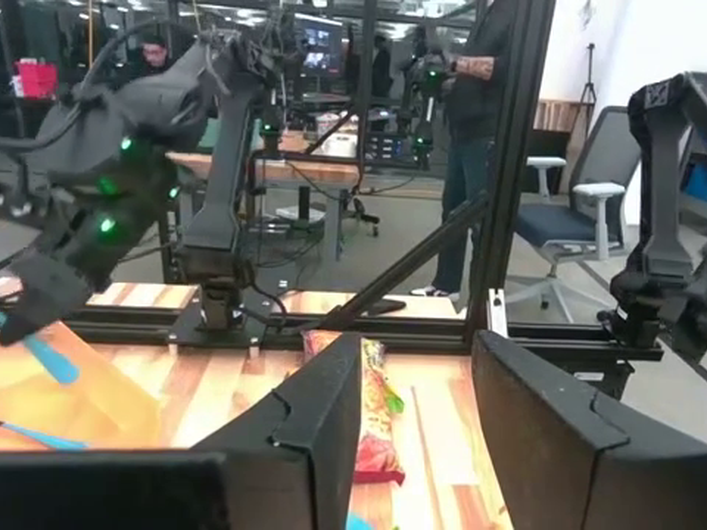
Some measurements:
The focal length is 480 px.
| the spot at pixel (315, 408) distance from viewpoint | 2.7 in |
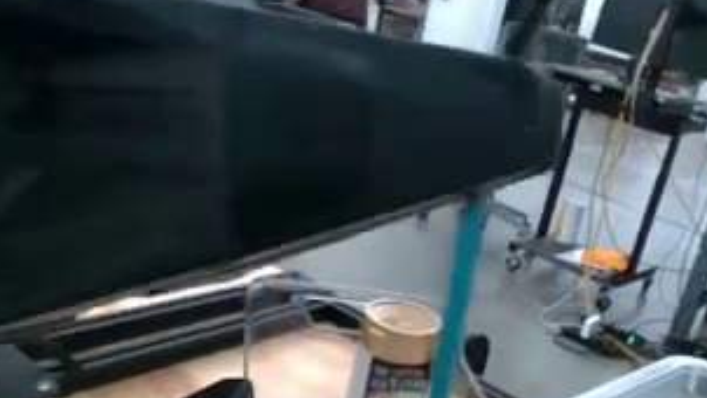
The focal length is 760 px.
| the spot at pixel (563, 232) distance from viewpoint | 149.9 in |
